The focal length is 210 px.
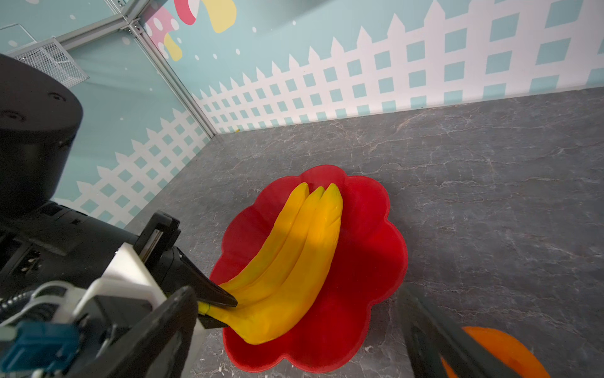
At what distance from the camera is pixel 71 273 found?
13.2 cm

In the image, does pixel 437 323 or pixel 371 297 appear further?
pixel 371 297

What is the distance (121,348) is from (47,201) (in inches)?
5.26

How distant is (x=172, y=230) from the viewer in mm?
172

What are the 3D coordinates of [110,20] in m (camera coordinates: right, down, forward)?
(-0.556, -0.445, 0.628)

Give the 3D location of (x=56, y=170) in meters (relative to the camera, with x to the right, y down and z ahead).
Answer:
(-0.137, -0.005, 0.120)

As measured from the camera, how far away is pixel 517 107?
0.323 metres

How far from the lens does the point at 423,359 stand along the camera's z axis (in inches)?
3.11

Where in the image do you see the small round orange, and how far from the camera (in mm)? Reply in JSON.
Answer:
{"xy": [503, 346], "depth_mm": 144}

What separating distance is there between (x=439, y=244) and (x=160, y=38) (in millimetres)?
915

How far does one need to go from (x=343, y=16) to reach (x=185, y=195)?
565mm

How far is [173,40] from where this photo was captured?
26.59 inches

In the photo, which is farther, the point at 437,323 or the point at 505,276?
the point at 505,276

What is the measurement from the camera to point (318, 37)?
0.464 metres

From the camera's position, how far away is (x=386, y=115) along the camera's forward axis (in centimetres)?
45.1

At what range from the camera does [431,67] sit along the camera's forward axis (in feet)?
1.323

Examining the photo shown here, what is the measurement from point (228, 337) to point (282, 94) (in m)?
0.554

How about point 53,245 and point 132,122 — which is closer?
point 53,245
